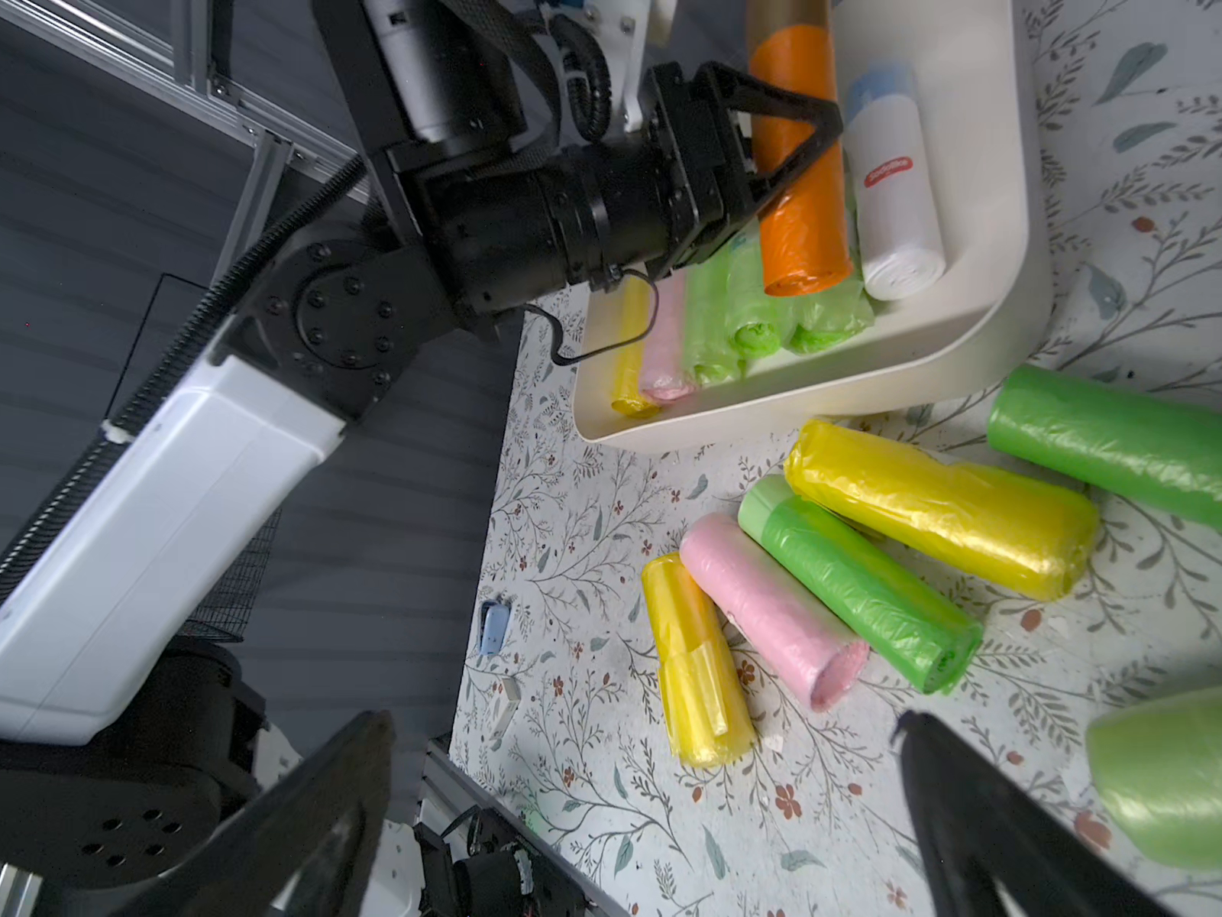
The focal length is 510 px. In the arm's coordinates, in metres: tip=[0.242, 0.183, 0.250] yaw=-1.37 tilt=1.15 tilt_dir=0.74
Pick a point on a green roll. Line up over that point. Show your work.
Green roll: at (1169, 447)
Where the gripper would land: (1046, 727)
Error right in the image ≈ 0.076 m
Error up in the image ≈ 0.095 m
Image right, in the arm's axes = (cos(yaw), sin(yaw)) = (cos(-1.37), sin(-1.37)) = (0.199, -0.980)
Image up, in the arm's axes = (-sin(yaw), cos(yaw)) = (0.980, 0.199)
Move = error right * image right + error up * image up = 0.076 * (0.199, -0.980) + 0.095 * (0.980, 0.199) = (0.108, -0.056) m
Goal = tip + move = (0.242, 0.183) + (0.108, -0.056) = (0.350, 0.127) m
Distance to move = sqrt(0.108^2 + (-0.056)^2) = 0.122 m
Lined up before the move (within 0.02 m)? 0.122 >= 0.02, so no
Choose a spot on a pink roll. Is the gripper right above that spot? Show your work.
Pink roll: at (813, 651)
Where the gripper would land: (1046, 727)
Error right in the image ≈ -0.088 m
Error up in the image ≈ 0.034 m
Image right, in the arm's axes = (cos(yaw), sin(yaw)) = (cos(-1.37), sin(-1.37)) = (0.199, -0.980)
Image up, in the arm's axes = (-sin(yaw), cos(yaw)) = (0.980, 0.199)
Move = error right * image right + error up * image up = -0.088 * (0.199, -0.980) + 0.034 * (0.980, 0.199) = (0.016, 0.093) m
Goal = tip + move = (0.242, 0.183) + (0.016, 0.093) = (0.258, 0.276) m
Distance to move = sqrt(0.016^2 + 0.093^2) = 0.094 m
Lined up (within 0.02 m)? 0.094 >= 0.02, so no
